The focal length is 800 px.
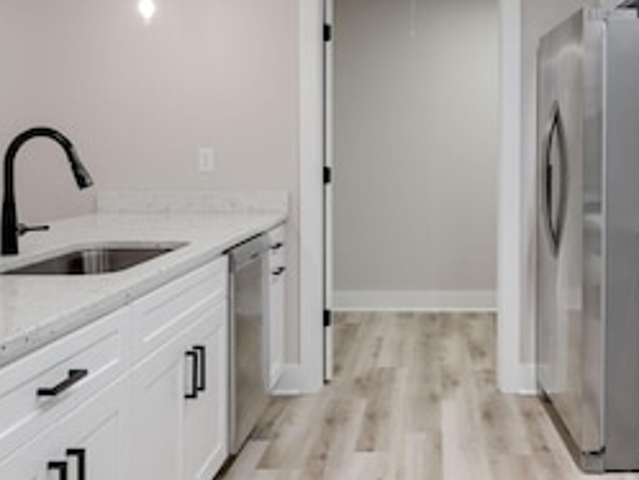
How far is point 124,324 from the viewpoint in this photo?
2.07m

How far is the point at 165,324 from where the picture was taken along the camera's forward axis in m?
2.38

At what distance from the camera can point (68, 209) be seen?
4279 millimetres

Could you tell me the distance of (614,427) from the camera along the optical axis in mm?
2918

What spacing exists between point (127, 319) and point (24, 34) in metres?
2.64

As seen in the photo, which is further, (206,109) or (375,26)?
(375,26)

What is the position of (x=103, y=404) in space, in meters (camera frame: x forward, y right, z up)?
(1.96, -0.47, -0.36)

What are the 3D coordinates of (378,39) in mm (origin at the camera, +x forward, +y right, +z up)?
(5708, 440, 1464)

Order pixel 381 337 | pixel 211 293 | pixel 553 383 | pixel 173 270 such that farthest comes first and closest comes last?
pixel 381 337
pixel 553 383
pixel 211 293
pixel 173 270

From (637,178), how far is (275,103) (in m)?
1.92

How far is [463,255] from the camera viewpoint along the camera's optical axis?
585cm

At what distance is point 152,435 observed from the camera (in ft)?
7.58

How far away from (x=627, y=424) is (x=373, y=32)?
11.9 ft

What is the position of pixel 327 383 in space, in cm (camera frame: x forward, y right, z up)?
(424, 7, -72)

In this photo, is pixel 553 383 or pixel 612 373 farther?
pixel 553 383

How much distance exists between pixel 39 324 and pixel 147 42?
2.79 m

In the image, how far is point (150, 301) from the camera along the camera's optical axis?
7.37 ft

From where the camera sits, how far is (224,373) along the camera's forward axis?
3031 mm

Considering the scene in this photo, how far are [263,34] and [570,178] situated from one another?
5.77 ft

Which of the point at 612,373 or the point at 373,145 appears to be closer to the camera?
the point at 612,373

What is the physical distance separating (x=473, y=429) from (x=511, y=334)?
2.14ft

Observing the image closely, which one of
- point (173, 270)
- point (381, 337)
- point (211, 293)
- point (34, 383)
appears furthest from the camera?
point (381, 337)

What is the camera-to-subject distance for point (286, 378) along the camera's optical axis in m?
4.12
